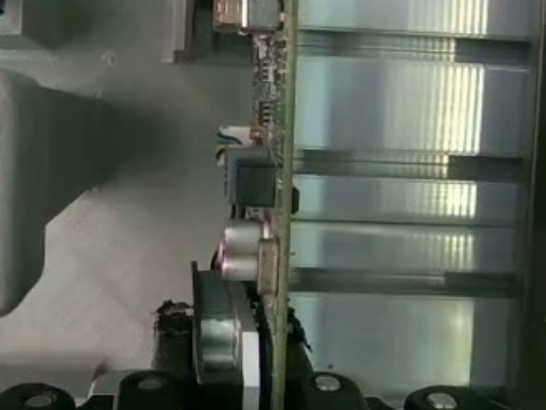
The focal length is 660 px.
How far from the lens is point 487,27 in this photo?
222 mm

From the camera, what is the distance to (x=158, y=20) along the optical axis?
0.666 feet

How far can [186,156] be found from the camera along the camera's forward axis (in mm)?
210

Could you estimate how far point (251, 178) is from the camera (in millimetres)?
129

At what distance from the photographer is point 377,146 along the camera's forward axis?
22.3 centimetres

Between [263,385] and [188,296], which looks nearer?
[263,385]

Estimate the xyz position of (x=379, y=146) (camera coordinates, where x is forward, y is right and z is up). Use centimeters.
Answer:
(22.3, 3.5, 2.0)

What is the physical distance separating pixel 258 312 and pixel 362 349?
0.354ft

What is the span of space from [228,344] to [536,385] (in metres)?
0.141

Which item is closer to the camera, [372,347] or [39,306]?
[39,306]

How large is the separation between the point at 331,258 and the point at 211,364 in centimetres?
10.9

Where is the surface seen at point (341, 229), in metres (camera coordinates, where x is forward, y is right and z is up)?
(0.225, 0.022, -0.008)

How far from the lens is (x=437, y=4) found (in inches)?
8.61

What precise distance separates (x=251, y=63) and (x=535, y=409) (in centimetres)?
14.3

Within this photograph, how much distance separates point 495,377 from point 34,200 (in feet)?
0.658

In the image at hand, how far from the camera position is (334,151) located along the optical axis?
22.1 cm

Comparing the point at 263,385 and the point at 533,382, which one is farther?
the point at 533,382

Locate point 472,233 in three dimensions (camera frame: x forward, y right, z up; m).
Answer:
(0.231, 0.066, -0.009)

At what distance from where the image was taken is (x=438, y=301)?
233 millimetres

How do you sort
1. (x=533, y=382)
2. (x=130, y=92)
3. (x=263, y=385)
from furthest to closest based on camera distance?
(x=533, y=382) > (x=130, y=92) > (x=263, y=385)

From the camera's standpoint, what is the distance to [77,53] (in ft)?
0.656

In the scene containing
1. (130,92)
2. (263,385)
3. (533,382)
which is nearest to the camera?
(263,385)
